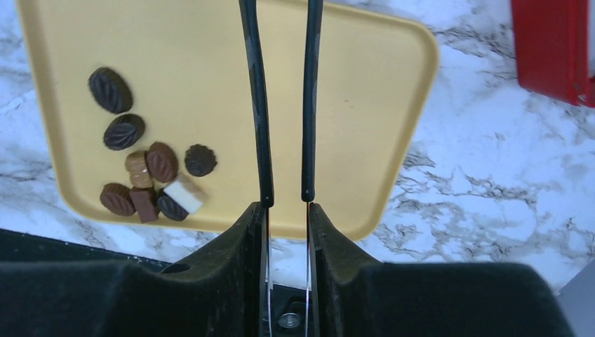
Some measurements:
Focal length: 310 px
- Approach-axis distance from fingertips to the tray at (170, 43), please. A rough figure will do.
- 14 cm
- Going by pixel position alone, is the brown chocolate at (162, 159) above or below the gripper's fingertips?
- above
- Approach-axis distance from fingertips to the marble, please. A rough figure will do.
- 11 cm
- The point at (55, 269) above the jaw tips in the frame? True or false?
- false
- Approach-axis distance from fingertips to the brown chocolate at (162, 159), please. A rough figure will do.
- 9 cm
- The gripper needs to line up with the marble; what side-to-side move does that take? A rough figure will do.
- right: 22 cm
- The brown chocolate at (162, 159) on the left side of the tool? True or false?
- true
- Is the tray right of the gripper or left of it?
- left
